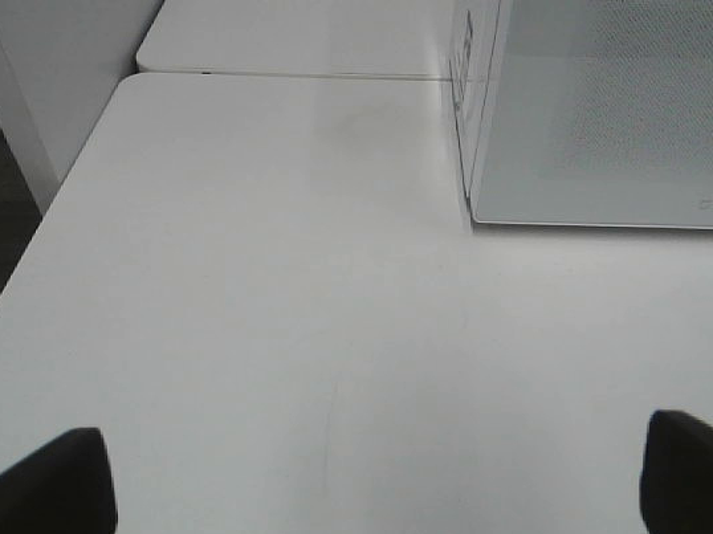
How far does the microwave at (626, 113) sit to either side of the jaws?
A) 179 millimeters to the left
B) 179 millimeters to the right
B)
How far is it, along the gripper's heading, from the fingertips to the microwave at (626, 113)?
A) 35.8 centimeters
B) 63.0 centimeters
A)
